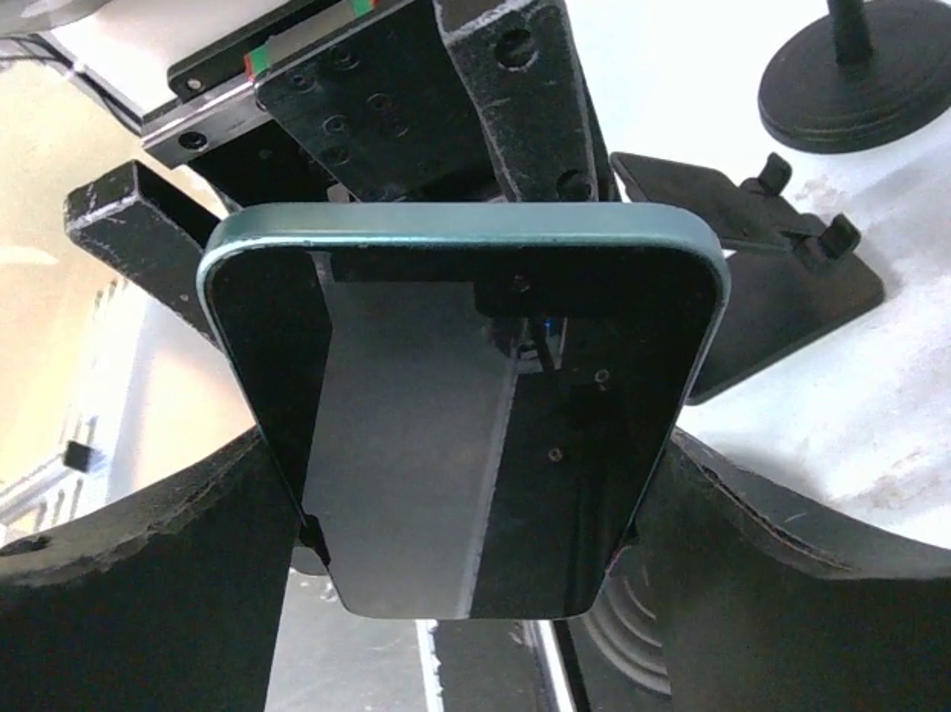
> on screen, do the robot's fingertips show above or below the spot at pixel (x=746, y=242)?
below
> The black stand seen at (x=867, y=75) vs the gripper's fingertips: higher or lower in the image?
higher
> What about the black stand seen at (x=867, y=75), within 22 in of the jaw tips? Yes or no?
yes
